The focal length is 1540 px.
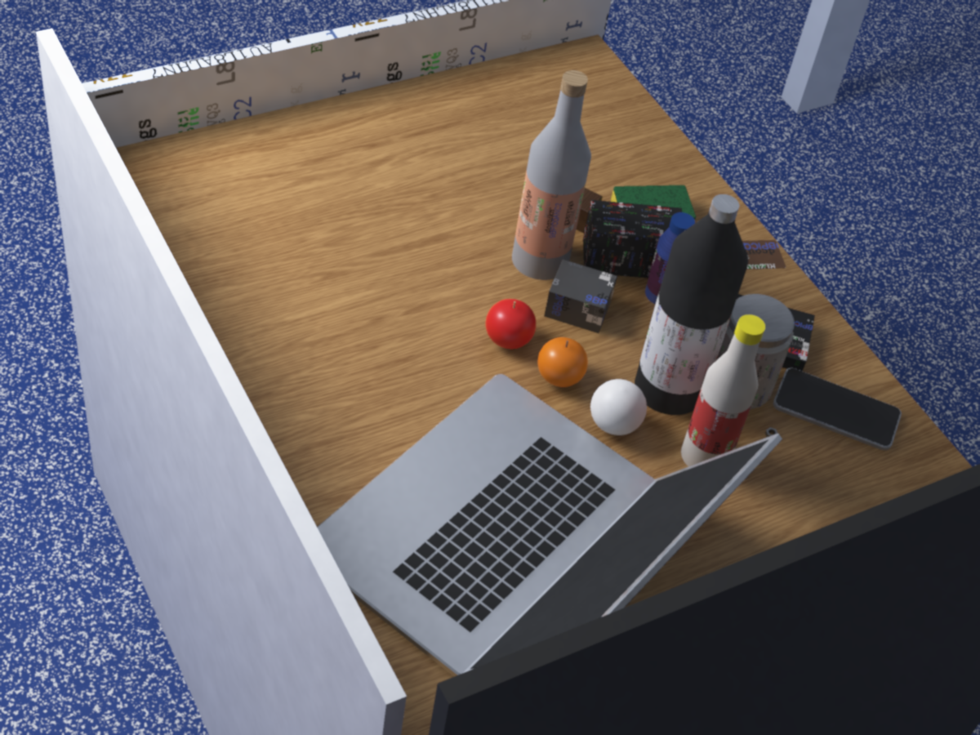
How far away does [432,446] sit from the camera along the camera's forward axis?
179.4 cm

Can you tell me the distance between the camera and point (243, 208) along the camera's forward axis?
6.688 ft

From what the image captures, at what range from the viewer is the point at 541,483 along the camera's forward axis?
1.775 meters

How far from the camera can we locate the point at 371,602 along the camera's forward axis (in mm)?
1645

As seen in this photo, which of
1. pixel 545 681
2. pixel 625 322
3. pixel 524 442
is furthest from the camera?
pixel 625 322

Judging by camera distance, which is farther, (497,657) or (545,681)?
(497,657)

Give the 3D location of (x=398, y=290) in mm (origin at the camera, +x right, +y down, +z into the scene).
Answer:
(-117, -99, 1972)

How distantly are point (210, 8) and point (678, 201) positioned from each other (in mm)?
1736

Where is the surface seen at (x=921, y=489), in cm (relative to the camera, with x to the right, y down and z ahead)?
(39.1, 11.1, 139.3)

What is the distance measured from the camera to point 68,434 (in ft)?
8.659

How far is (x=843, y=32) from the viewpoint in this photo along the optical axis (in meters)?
3.319

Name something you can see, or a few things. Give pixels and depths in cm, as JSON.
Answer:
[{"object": "bottle", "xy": [692, 309], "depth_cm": 174.7}]

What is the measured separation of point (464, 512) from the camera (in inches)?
68.33

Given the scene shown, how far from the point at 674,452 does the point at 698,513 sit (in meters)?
0.302

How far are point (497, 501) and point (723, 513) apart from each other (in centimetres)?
26.7

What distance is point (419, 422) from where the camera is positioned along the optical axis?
1831 mm

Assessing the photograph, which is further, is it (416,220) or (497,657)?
(416,220)

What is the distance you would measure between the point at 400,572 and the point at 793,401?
560mm
